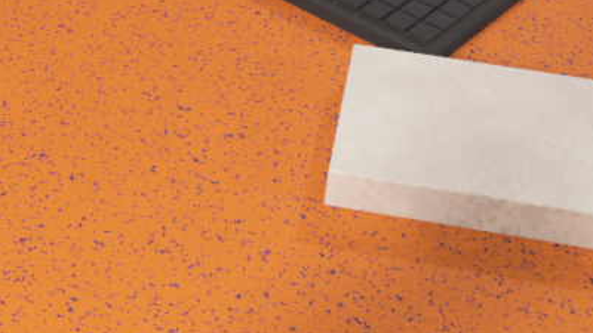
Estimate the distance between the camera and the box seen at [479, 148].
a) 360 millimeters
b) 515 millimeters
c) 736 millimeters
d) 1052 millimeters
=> c) 736 millimeters
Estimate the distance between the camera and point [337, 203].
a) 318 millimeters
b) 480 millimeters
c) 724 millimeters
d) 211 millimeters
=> c) 724 millimeters
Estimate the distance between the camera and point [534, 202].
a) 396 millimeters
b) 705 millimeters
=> b) 705 millimeters
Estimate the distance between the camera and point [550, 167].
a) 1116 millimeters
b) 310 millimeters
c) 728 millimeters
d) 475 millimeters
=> c) 728 millimeters
